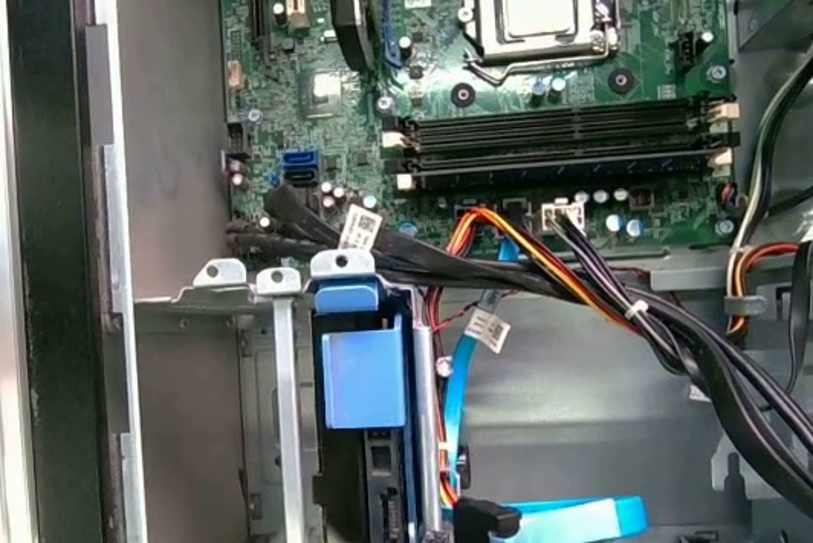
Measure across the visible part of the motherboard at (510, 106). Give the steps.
True size ≈ 23.8 cm
Opposite edges: (226, 106), (735, 106)
Size in the image = 735 − 226 = 509 px
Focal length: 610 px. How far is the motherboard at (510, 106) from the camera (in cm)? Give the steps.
Distance = focal length × true size / size in the image = 610 × 23.8 / 509 = 28.5 cm
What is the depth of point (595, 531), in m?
0.158
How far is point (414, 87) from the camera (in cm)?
29.7
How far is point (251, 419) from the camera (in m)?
0.322
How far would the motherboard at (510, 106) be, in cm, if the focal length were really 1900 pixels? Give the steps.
Distance = focal length × true size / size in the image = 1900 × 23.8 / 509 = 88.8 cm
